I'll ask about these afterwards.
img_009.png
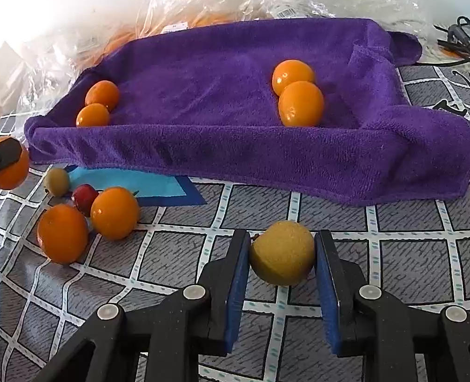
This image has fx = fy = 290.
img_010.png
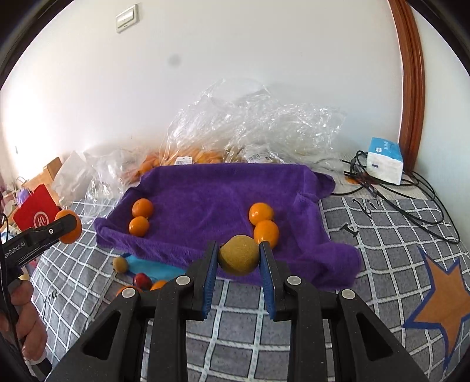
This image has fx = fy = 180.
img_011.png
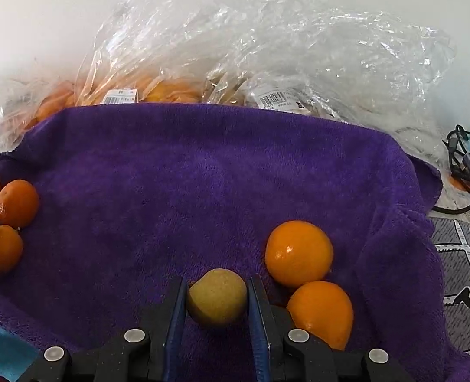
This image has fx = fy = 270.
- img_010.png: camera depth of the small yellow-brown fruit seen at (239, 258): 10.3 cm.
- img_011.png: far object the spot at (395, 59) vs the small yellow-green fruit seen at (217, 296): The spot at (395, 59).
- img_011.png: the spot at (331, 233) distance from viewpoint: 15.8 cm.
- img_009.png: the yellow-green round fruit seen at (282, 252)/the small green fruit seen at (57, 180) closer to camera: The yellow-green round fruit.
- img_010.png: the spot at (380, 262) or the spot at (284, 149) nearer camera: The spot at (380, 262).
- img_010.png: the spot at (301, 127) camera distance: 35.2 cm.
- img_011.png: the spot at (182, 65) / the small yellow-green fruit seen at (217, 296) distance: 27.3 cm.
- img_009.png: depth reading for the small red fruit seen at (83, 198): 18.6 cm.
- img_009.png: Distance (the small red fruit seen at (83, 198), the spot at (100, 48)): 30.1 cm.
